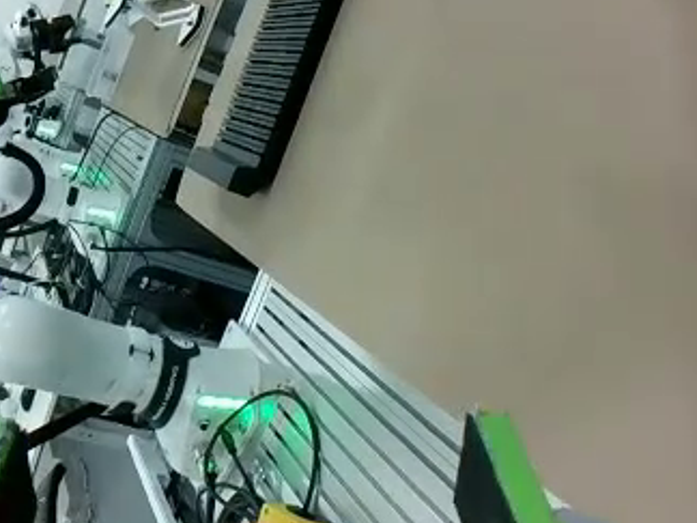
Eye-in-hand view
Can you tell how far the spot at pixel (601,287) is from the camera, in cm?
44.4
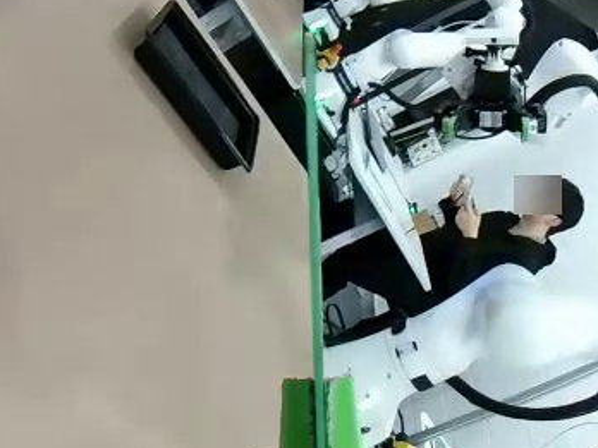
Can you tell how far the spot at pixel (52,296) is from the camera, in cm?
35.2
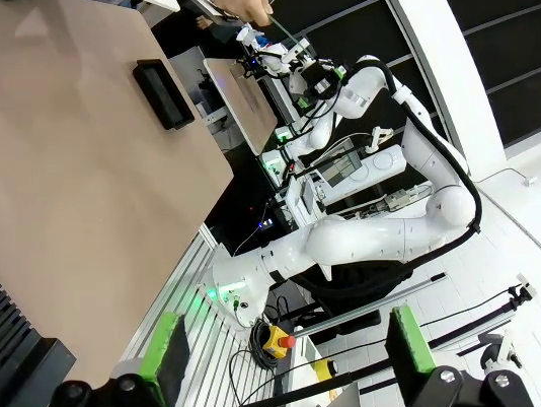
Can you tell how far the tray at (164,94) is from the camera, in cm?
86.4
